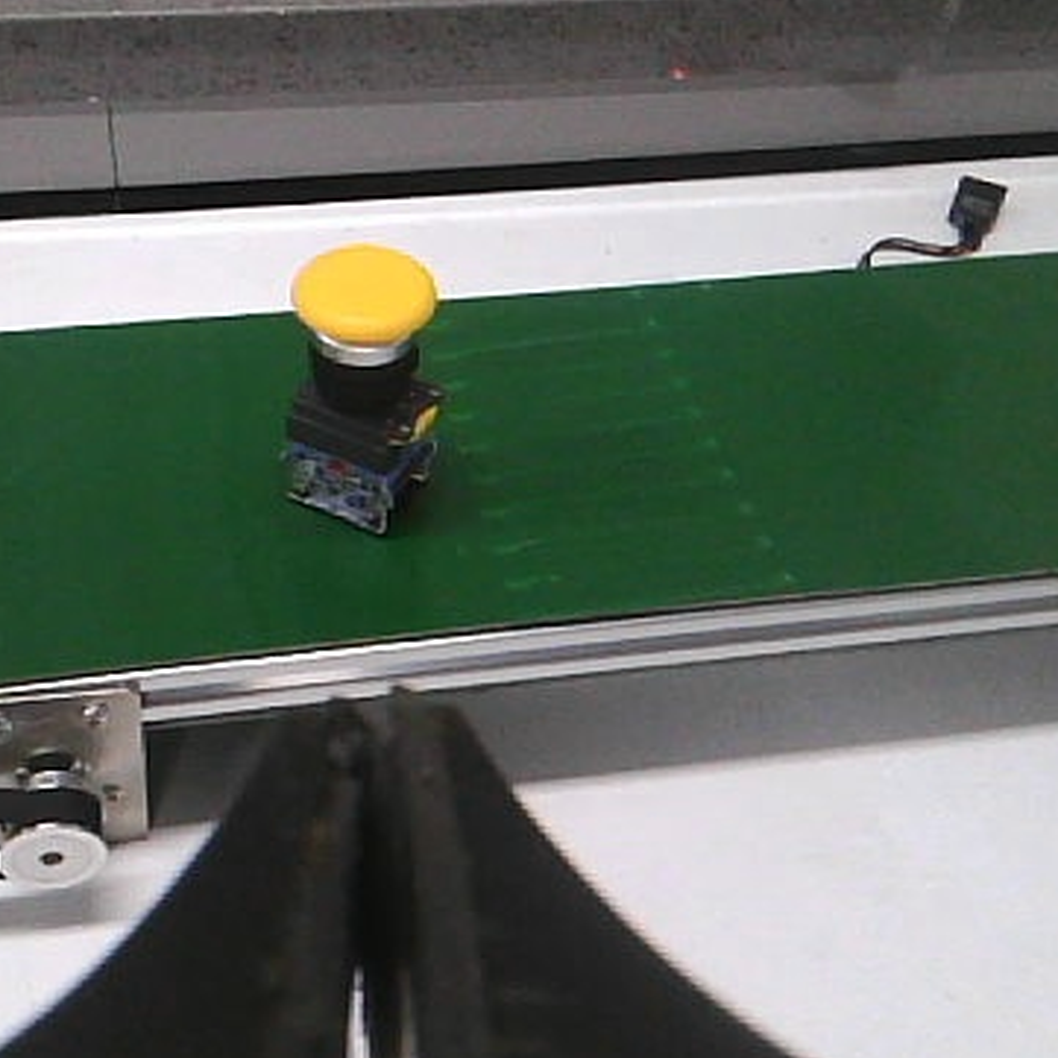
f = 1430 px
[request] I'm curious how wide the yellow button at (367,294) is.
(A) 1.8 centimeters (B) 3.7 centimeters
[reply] (B) 3.7 centimeters
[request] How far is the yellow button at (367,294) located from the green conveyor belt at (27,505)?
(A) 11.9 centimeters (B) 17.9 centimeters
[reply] (A) 11.9 centimeters
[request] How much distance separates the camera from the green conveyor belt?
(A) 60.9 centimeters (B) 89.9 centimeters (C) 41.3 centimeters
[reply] (C) 41.3 centimeters
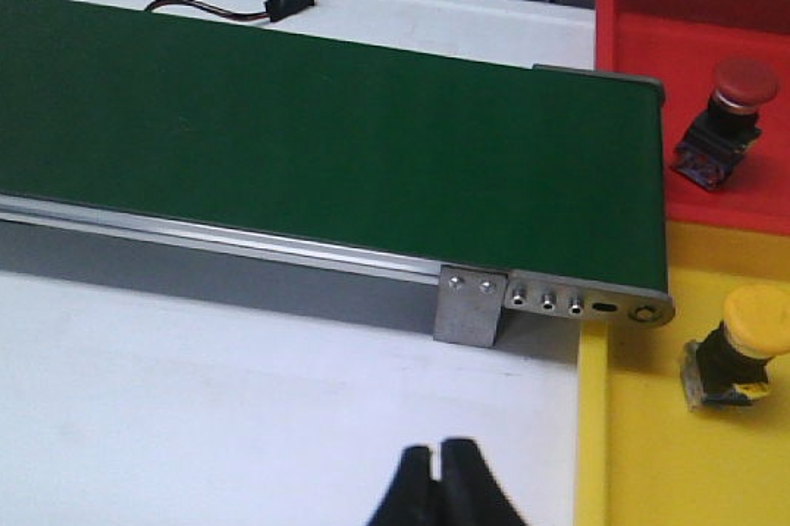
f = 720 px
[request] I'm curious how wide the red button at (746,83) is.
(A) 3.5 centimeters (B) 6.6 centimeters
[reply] (A) 3.5 centimeters
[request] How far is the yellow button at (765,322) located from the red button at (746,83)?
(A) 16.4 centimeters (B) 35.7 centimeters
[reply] (A) 16.4 centimeters
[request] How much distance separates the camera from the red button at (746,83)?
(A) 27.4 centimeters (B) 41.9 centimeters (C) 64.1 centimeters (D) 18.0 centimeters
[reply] (B) 41.9 centimeters
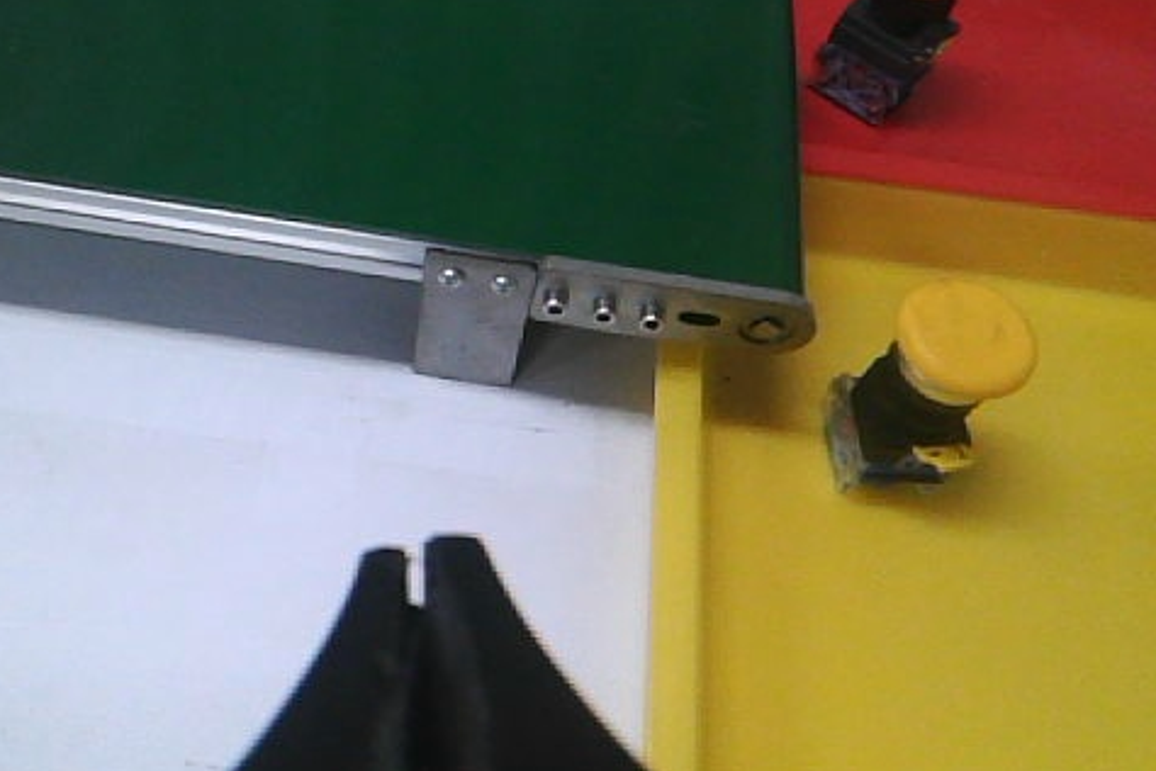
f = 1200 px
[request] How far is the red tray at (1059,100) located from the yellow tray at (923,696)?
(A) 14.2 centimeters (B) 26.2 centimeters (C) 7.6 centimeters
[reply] (B) 26.2 centimeters
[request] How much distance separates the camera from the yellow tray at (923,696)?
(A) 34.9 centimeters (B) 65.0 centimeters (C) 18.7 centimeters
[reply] (A) 34.9 centimeters
